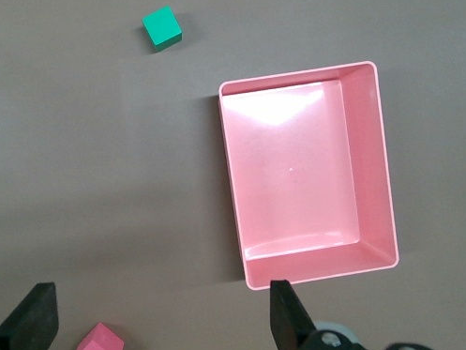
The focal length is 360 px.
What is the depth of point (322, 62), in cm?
63.7
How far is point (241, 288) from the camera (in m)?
0.659
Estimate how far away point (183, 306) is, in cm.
65.9
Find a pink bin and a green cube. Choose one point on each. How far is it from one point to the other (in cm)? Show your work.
Pink bin: pixel (305, 143), depth: about 64.5 cm
Green cube: pixel (161, 25), depth: about 58.3 cm
Offset in the image plane: about 31.2 cm
Depth offset = 64.5 - 58.3 = 6.2 cm
Total distance = sqrt(offset in the image plane^2 + depth offset^2) = sqrt(31.2^2 + 6.2^2) = 31.8 cm
